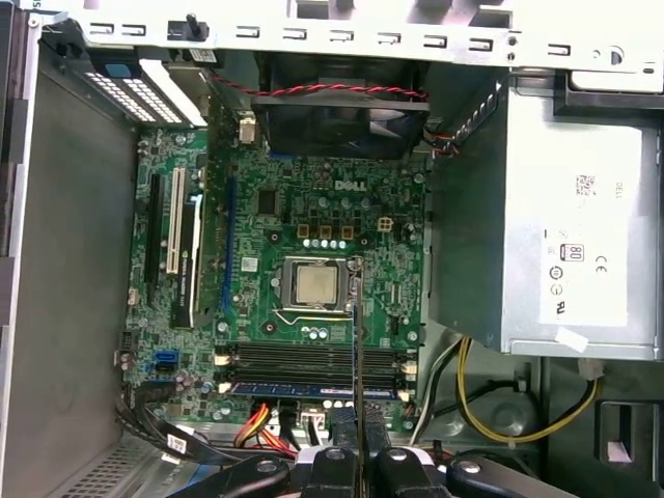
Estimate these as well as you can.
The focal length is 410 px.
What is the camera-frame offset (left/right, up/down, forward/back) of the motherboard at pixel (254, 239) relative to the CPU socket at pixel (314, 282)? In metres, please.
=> left: 0.050 m, then up: 0.036 m, then forward: 0.007 m
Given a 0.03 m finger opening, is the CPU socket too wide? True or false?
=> true
